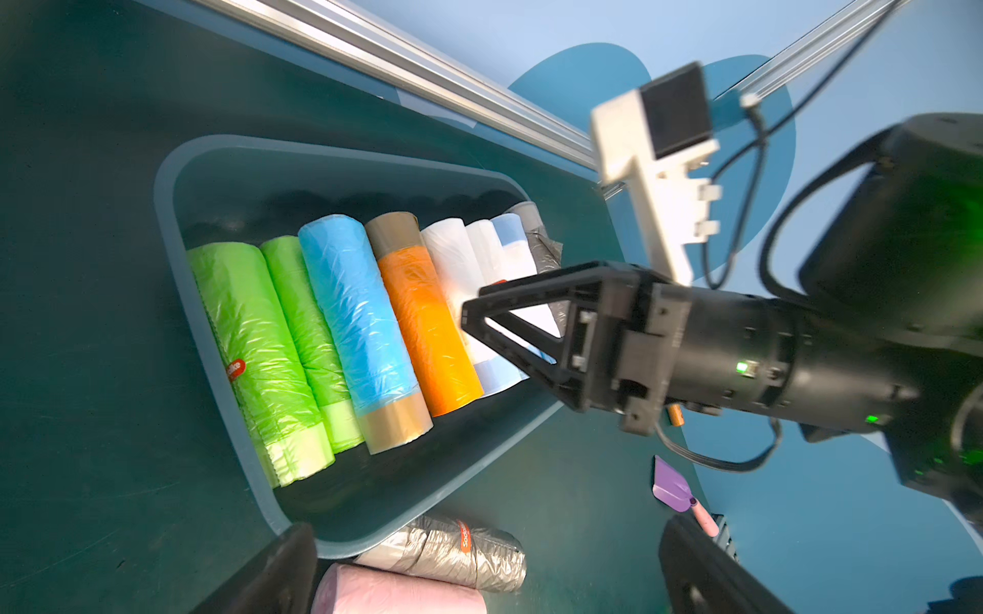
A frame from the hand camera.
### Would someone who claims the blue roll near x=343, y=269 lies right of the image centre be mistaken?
yes

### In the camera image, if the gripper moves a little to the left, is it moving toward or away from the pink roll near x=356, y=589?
toward

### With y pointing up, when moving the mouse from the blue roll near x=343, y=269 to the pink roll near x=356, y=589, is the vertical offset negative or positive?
negative

